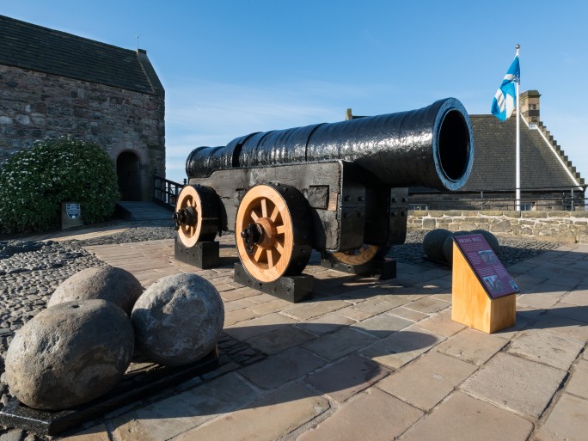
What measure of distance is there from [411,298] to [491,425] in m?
2.19

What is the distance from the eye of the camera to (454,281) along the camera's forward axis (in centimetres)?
327

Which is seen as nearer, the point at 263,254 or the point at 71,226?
the point at 263,254

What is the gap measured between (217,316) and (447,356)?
1575 mm

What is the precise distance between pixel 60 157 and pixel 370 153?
11306 mm

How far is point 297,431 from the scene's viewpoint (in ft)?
5.65

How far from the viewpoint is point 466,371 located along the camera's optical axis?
2325mm

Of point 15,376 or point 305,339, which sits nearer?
point 15,376

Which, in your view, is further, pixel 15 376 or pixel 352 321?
pixel 352 321

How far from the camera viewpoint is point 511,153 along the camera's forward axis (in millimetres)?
19977

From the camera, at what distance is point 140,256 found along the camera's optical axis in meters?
6.33

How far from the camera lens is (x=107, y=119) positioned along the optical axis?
46.9ft

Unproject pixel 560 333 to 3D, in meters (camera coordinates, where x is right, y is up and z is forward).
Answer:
(2.13, -0.91, 3.00)

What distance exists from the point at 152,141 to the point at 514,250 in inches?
543

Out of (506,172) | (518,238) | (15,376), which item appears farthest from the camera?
(506,172)

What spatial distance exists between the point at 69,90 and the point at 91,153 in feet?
10.4

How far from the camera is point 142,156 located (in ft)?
50.3

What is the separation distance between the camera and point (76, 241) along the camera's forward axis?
8.32 m

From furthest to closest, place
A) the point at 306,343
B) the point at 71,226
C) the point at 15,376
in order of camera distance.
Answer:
the point at 71,226, the point at 306,343, the point at 15,376

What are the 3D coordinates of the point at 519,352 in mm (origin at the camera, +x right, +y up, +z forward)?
(1593, -929, 2642)

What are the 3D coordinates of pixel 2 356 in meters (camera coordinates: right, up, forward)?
(-1.95, -0.91, 2.44)

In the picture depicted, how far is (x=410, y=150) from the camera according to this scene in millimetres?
3409

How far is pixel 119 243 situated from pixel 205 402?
266 inches
